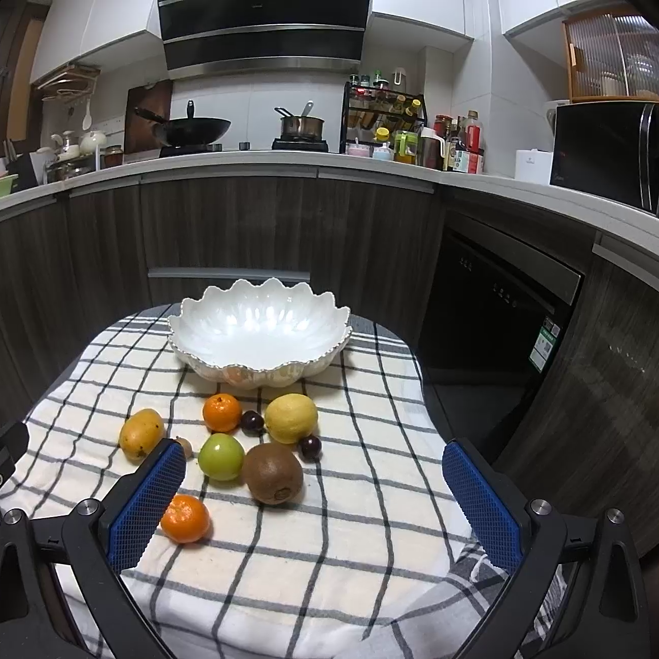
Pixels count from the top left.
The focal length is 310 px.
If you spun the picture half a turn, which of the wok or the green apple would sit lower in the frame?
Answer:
the wok
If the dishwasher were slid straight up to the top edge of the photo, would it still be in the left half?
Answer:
no
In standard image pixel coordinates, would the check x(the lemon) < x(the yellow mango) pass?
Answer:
no
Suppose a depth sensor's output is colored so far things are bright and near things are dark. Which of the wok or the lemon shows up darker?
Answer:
the lemon
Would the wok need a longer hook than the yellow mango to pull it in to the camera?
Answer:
yes
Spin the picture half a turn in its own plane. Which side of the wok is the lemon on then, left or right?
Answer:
left
